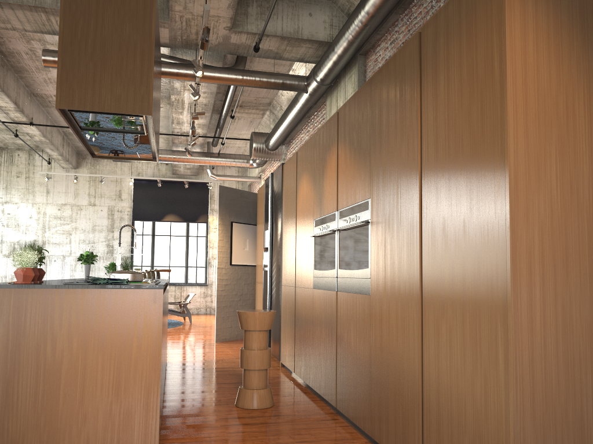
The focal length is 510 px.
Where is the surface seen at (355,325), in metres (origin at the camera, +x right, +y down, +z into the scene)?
(0.52, 0.76, 4.47)

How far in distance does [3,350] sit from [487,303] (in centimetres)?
305

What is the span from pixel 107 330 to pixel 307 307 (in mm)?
2928

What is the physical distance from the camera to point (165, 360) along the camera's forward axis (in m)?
6.07

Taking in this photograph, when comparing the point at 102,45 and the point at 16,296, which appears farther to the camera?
the point at 102,45

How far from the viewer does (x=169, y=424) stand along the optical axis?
4.57m

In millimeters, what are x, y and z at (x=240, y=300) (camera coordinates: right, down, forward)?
(-1173, 1286, 10664)

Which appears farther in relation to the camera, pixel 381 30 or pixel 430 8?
pixel 381 30

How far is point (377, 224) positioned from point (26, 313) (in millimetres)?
2598

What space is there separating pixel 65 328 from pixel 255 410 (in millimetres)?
2245

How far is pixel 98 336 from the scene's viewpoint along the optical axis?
3.54 metres

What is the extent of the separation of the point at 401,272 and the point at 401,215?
0.40 metres

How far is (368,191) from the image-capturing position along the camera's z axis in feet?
14.0

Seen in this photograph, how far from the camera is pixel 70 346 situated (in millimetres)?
3499

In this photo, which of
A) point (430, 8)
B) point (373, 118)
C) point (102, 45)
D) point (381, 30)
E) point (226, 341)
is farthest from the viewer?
point (226, 341)

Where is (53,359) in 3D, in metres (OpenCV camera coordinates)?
(-1.64, 0.82, 3.47)

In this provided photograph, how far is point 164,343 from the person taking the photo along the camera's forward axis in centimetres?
515

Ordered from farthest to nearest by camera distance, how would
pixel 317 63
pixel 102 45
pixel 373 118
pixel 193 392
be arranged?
pixel 317 63 → pixel 193 392 → pixel 373 118 → pixel 102 45

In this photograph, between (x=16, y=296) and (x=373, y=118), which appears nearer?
(x=16, y=296)

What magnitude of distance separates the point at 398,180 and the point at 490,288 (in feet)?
4.32

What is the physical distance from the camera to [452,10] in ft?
9.93

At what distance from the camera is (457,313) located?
2876mm

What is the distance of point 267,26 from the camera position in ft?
23.3
